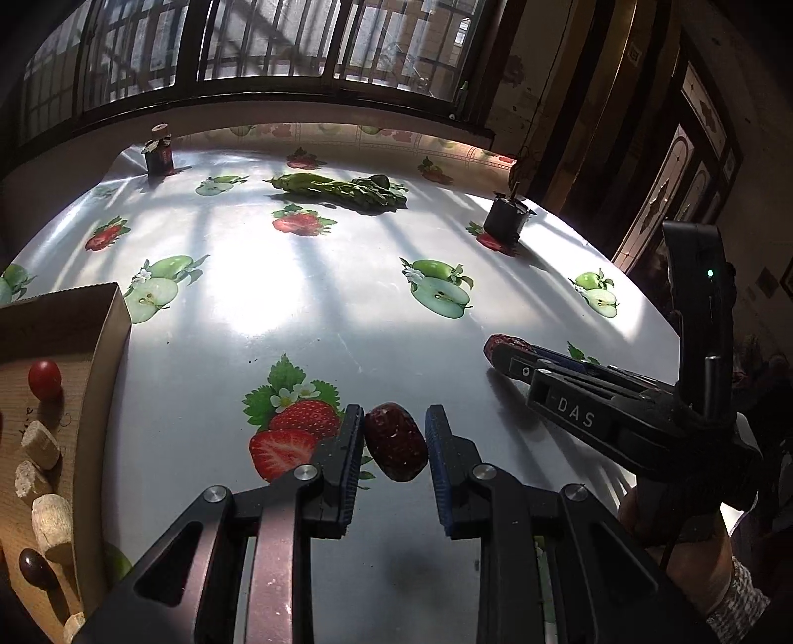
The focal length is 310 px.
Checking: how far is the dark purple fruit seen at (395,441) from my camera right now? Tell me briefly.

Measured from the camera, the dark purple fruit seen at (395,441) is 11.2 cm away.

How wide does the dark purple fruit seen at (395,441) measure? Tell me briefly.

The real width of the dark purple fruit seen at (395,441) is roughly 2.1 cm.

